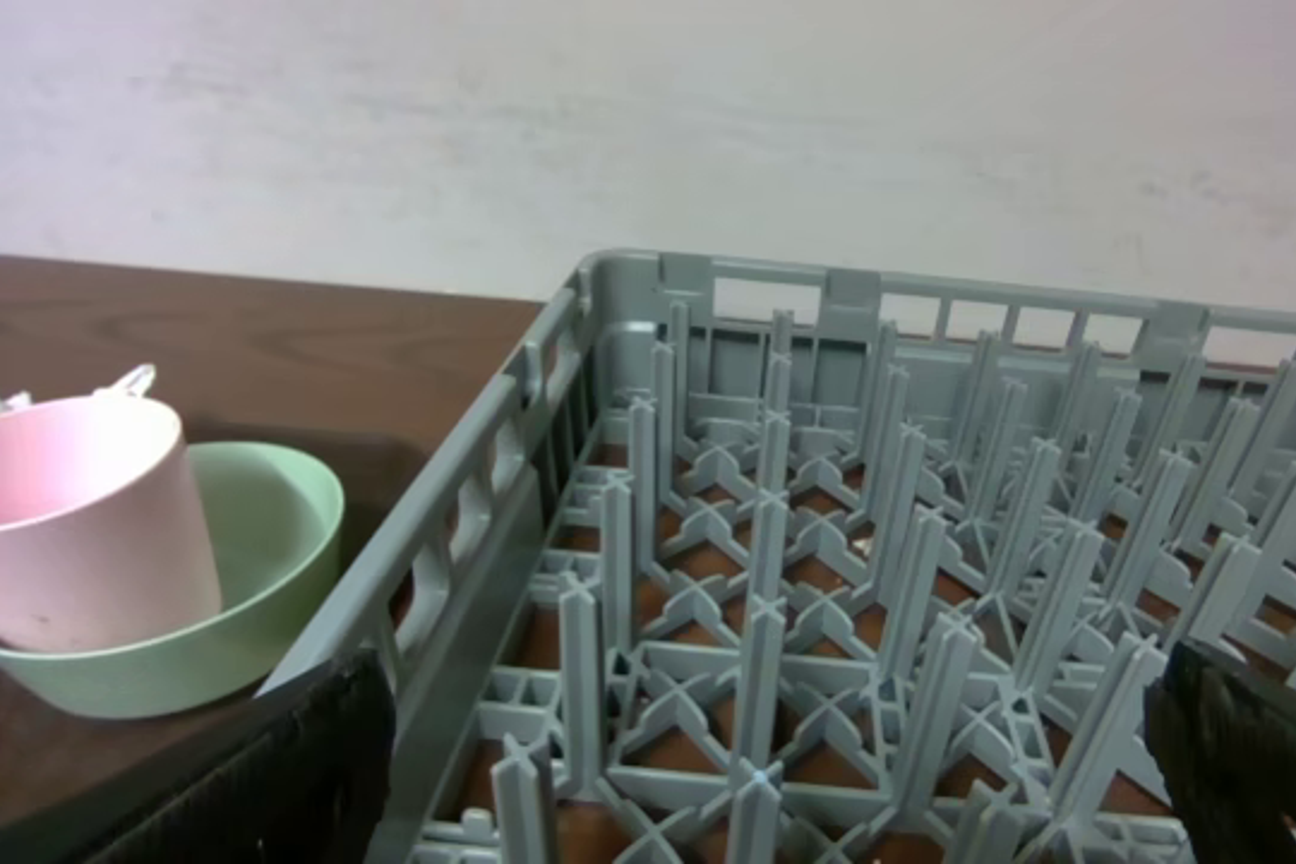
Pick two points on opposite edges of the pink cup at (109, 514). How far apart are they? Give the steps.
Real size ≈ 8.8 cm
Endpoints: (109, 394), (109, 646)
Size in pixels = 646 - 394 = 252 px
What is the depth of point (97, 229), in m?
0.61
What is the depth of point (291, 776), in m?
0.08
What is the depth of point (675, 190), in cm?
57.3
